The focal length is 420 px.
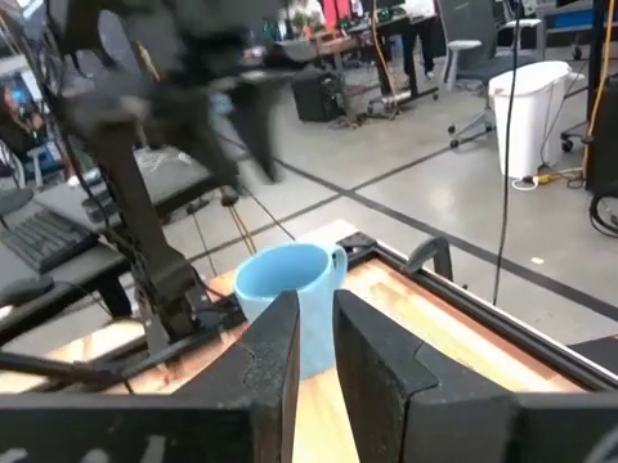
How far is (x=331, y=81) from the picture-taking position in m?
5.000

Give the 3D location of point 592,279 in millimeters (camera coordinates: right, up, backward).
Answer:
(1187, -203, -1814)

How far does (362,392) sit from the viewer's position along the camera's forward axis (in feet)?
0.267

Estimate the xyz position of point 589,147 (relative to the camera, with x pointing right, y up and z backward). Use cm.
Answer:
(140.4, 42.4, -218.0)

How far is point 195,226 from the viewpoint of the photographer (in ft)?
10.481

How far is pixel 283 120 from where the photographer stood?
18.317 ft

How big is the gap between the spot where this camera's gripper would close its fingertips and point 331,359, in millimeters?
284

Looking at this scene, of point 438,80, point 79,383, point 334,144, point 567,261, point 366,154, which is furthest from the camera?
point 438,80

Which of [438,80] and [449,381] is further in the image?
[438,80]

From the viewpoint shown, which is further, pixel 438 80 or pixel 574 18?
pixel 438 80

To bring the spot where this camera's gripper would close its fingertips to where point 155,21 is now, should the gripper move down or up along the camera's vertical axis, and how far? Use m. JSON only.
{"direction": "up", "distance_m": 0.156}

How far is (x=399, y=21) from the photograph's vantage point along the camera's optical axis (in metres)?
4.277

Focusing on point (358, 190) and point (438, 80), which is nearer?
point (358, 190)

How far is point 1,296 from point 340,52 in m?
4.758

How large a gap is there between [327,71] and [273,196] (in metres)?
2.251

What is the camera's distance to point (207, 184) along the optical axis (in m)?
1.033

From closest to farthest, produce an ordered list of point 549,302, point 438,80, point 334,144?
point 549,302 < point 334,144 < point 438,80

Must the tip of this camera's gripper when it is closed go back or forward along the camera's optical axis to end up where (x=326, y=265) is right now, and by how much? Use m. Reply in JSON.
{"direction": "forward", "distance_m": 0.253}

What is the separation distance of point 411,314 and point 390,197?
7.741 ft

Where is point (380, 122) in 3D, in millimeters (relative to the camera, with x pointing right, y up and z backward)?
(755, 1163, -4520)

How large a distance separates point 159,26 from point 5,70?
583.1 centimetres

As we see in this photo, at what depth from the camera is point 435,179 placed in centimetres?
302.4

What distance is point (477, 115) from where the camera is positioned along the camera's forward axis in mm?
3860

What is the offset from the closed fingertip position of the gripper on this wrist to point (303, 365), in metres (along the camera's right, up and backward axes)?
(-0.008, -0.099, -0.255)

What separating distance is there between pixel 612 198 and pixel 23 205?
3.597 meters

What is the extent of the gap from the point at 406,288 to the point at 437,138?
3321 mm

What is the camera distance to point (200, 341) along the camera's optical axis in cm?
63.5
